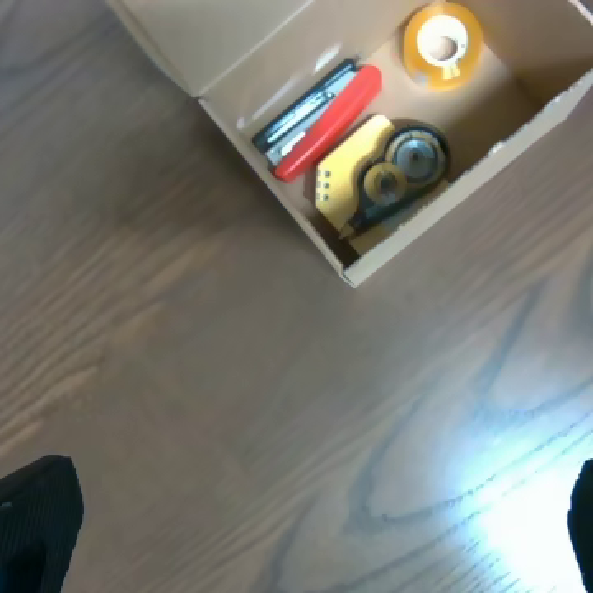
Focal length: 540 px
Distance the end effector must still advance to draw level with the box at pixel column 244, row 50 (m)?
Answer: 0.267
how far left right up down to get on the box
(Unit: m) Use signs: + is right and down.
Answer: (-0.044, -0.065)
